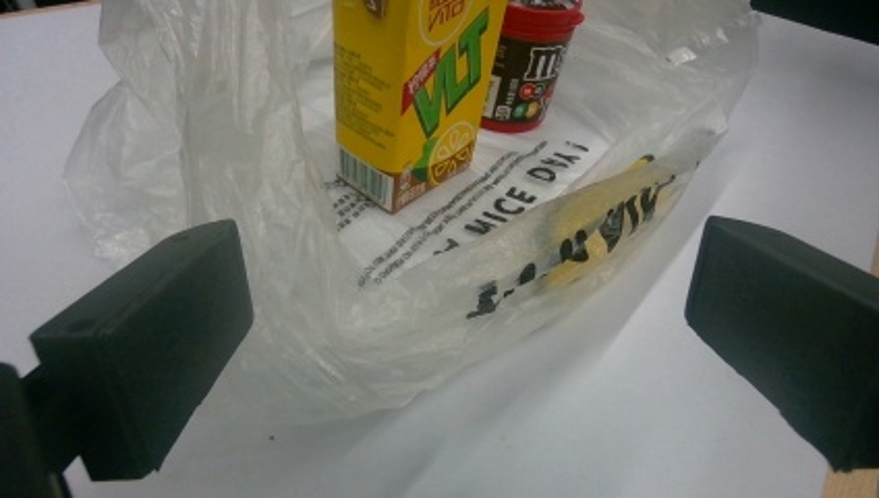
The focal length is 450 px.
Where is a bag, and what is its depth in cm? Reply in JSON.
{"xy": [394, 295], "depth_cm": 14.7}
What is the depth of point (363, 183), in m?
0.217
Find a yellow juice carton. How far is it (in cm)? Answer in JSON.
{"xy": [415, 46], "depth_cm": 16.8}
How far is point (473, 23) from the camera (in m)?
0.186
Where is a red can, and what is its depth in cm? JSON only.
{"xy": [542, 21], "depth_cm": 23.4}
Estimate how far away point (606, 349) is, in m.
0.182
